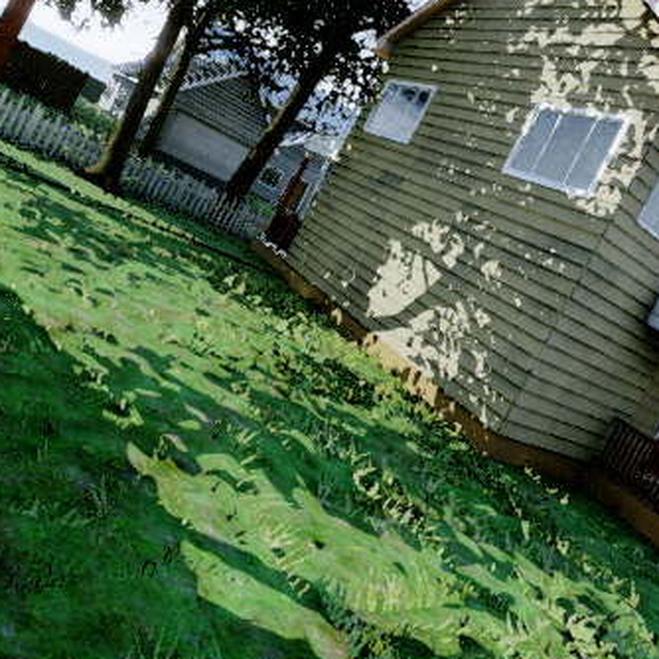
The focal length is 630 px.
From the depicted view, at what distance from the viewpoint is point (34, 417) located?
465 cm

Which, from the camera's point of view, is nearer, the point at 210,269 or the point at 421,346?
the point at 421,346

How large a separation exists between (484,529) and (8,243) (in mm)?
6361

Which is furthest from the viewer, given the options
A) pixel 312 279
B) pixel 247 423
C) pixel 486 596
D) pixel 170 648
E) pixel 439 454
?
pixel 312 279

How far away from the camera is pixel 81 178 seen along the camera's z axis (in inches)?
578

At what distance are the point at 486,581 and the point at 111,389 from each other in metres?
3.60

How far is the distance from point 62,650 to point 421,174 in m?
10.8

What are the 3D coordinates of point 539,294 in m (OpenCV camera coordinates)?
(3.20, -0.56, 9.42)

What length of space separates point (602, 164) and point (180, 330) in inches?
259

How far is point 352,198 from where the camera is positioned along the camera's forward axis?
46.5ft

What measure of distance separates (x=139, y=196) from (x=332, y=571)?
13.3 m

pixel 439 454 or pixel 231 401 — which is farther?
pixel 439 454

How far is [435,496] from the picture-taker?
6.99m

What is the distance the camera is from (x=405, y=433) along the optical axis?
8545mm

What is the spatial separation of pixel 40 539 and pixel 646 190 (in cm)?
869

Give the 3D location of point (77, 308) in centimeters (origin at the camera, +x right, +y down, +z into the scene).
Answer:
(-265, -27, 694)

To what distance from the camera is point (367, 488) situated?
6.36m

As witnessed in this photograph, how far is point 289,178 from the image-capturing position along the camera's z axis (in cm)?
4147

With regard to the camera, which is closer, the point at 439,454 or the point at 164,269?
the point at 439,454

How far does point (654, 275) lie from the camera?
9739mm

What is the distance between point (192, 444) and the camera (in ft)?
17.8

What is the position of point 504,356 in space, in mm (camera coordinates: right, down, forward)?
(2683, 352, 9653)

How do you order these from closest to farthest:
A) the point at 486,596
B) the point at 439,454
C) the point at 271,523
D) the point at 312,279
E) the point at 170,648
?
the point at 170,648 < the point at 271,523 < the point at 486,596 < the point at 439,454 < the point at 312,279
